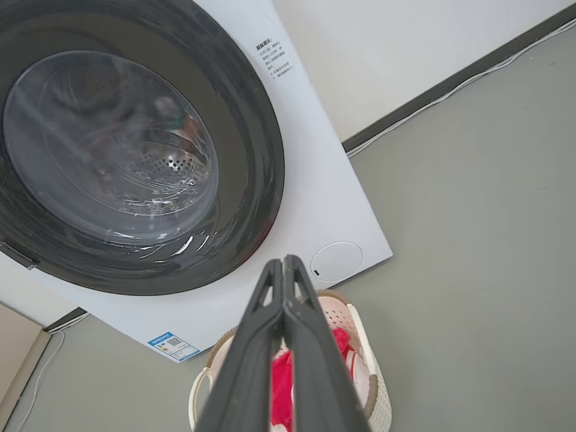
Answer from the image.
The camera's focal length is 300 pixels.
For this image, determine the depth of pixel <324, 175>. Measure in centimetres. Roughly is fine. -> Looks like 54 centimetres.
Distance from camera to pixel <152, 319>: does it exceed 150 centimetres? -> no
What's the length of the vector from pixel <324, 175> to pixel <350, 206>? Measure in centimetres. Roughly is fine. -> Approximately 9 centimetres.
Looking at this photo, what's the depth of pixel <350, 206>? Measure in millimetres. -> It's about 595 millimetres away.
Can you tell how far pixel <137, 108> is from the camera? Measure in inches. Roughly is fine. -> Close to 18 inches.
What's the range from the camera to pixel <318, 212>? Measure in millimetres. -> It's about 585 millimetres away.
